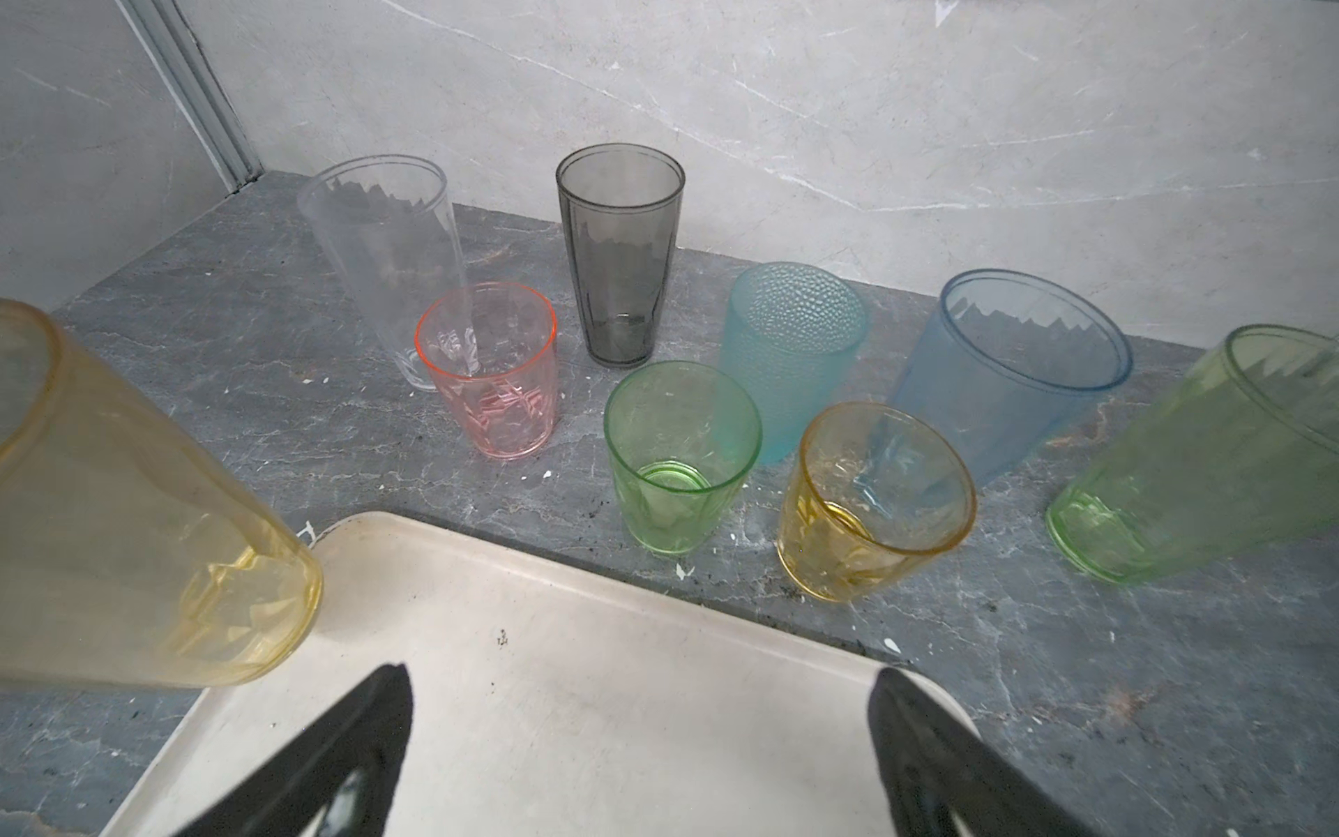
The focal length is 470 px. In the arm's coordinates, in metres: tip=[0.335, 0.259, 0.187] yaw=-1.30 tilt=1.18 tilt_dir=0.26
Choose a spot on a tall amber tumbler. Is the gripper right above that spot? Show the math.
Tall amber tumbler: at (160, 585)
Going straight down, the gripper lands at: (636, 784)
Gap right in the image ~ -0.155 m
Gap up in the image ~ 0.036 m
Image right, in the arm's axes = (cos(yaw), sin(yaw)) = (cos(-1.30), sin(-1.30)) = (0.267, -0.964)
Image up, in the arm's axes = (-sin(yaw), cos(yaw)) = (0.964, 0.267)
Move = gap right * image right + gap up * image up = -0.155 * (0.267, -0.964) + 0.036 * (0.964, 0.267) = (-0.007, 0.159) m
Target = tip + move = (0.335, 0.259) + (-0.007, 0.159) = (0.328, 0.418) m
Distance to move = sqrt((-0.007)**2 + 0.159**2) = 0.159 m
Lined up (within 0.02 m)? 0.159 >= 0.02, so no
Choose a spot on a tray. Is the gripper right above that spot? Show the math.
Tray: at (616, 710)
Going straight down, the gripper lands at: (636, 784)
Gap right in the image ~ -0.012 m
Gap up in the image ~ 0.029 m
Image right, in the arm's axes = (cos(yaw), sin(yaw)) = (cos(-1.30), sin(-1.30)) = (0.267, -0.964)
Image up, in the arm's axes = (-sin(yaw), cos(yaw)) = (0.964, 0.267)
Move = gap right * image right + gap up * image up = -0.012 * (0.267, -0.964) + 0.029 * (0.964, 0.267) = (0.025, 0.019) m
Target = tip + move = (0.335, 0.259) + (0.025, 0.019) = (0.360, 0.278) m
Distance to move = sqrt(0.025**2 + 0.019**2) = 0.031 m
Lined up (within 0.02 m)? 0.031 >= 0.02, so no
